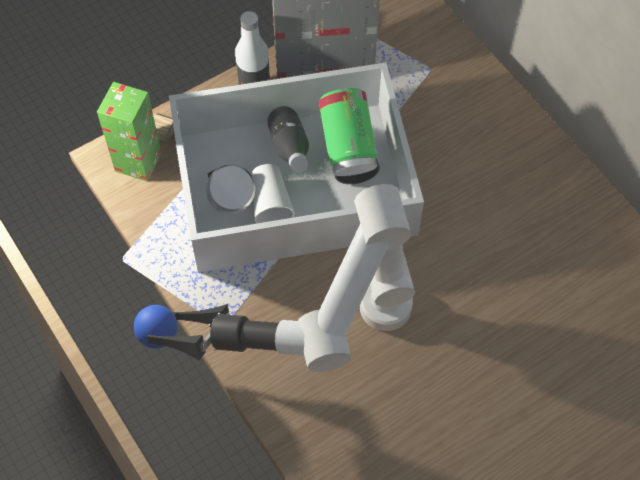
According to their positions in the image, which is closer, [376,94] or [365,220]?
[365,220]

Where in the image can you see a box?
(130, 131)

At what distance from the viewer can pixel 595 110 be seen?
2093mm

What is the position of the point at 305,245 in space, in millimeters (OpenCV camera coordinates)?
(-25, 10, 1995)

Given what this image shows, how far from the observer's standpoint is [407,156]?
198.1 cm

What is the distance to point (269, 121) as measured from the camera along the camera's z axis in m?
2.10

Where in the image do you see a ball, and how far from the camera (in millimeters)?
[155,324], 1807 millimeters

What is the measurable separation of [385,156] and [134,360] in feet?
3.35

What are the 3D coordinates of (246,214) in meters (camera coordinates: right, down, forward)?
(-0.133, -0.046, 2.059)

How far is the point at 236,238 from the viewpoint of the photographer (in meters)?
1.93

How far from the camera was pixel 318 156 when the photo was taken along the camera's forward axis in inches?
83.40

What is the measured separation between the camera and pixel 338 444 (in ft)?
6.10

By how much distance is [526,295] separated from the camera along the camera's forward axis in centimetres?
198.8

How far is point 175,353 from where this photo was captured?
2.83m

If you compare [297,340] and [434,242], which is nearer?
[297,340]

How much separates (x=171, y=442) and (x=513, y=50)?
123.1cm

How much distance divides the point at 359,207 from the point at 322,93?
0.49m

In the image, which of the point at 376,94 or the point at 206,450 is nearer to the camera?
the point at 376,94

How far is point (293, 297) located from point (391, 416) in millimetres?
273
